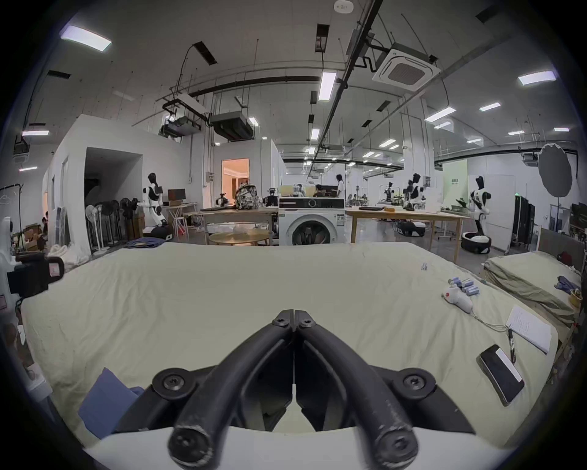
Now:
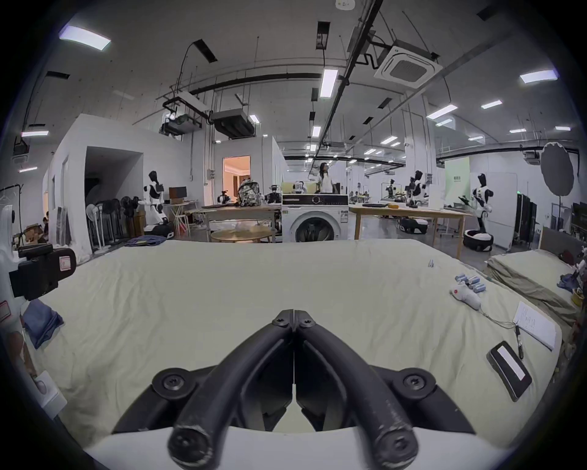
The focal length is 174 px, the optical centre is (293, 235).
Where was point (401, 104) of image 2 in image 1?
[399, 107]
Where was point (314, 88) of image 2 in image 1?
[313, 91]
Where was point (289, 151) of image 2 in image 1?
[288, 153]
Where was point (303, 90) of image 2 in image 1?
[302, 93]
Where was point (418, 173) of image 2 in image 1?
[416, 175]
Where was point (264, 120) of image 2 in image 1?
[263, 123]
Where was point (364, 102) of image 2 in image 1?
[362, 105]
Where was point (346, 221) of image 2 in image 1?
[343, 224]
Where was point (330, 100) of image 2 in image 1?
[329, 103]
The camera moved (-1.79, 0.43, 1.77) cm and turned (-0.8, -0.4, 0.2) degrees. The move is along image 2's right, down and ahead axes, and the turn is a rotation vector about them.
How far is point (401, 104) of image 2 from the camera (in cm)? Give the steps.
In image 1: (399, 107)
Lens distortion: too large to triangulate
Depth by eye: about 417.6 cm
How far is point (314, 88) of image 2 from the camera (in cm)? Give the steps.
In image 1: (313, 91)
Lens distortion: too large to triangulate
Depth by eye: about 535.1 cm
